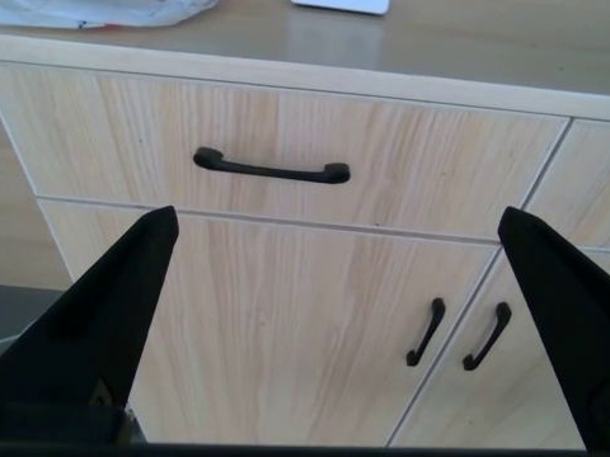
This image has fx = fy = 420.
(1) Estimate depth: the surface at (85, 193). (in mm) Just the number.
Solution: 406
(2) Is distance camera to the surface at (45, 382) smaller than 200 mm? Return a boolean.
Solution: True
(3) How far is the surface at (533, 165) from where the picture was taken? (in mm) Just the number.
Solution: 356
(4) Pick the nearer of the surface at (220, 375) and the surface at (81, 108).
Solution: surface at (81, 108)
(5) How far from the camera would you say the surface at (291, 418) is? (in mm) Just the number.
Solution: 693
